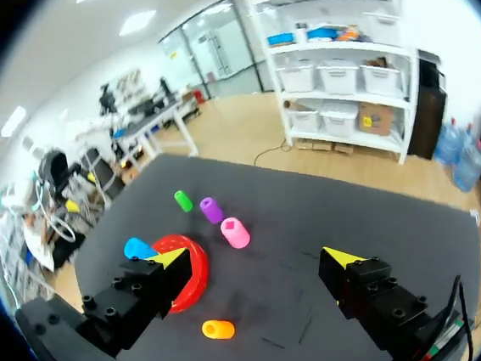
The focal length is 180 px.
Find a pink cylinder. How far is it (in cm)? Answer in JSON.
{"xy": [232, 229], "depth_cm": 29.4}
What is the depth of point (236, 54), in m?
2.790
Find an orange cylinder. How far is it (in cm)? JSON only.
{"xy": [214, 329], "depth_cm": 18.9}
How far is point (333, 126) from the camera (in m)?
1.322
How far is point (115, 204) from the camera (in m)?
0.573
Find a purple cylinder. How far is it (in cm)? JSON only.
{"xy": [209, 208], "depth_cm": 35.0}
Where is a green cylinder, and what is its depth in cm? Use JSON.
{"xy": [183, 201], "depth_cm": 40.8}
